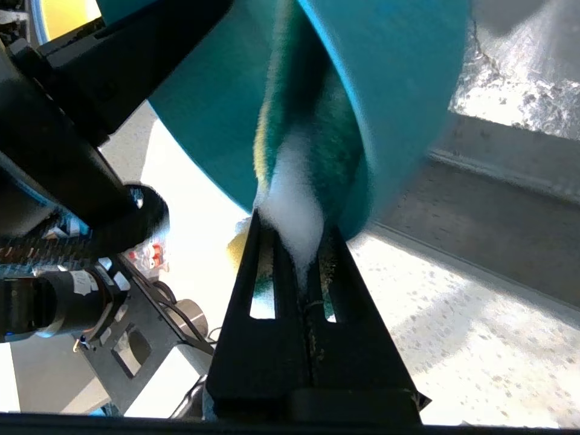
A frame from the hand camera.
Operator: Tell me the distance between the spot at pixel (478, 396) and the spot at pixel (528, 240). Give it in m. Round it. Just the number.
Robot: 0.12
Operator: Could you check if the spot at pixel (566, 277) is closer to the camera than 0.5 meters?
Robot: yes
Operator: Is the camera more than 0.2 meters away from the spot at pixel (513, 71)?
Robot: yes
Operator: what depth is the spot at pixel (544, 130) at
Give it in m. Round it. Just the number.
Robot: 0.36
Operator: Checking: how far is the spot at pixel (528, 240) from my camera right now (m)? Round it. Just the number.
Robot: 0.30
Operator: Report the depth value at the spot at pixel (120, 29). Give it in m. Round it. Just the number.
Robot: 0.11
